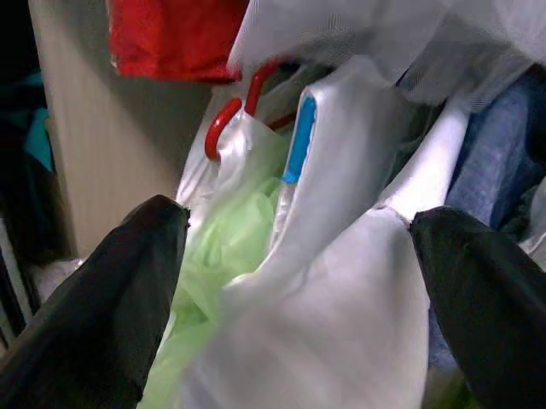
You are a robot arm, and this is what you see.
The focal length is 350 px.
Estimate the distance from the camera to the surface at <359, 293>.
approximately 4 inches
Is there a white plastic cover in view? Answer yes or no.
yes
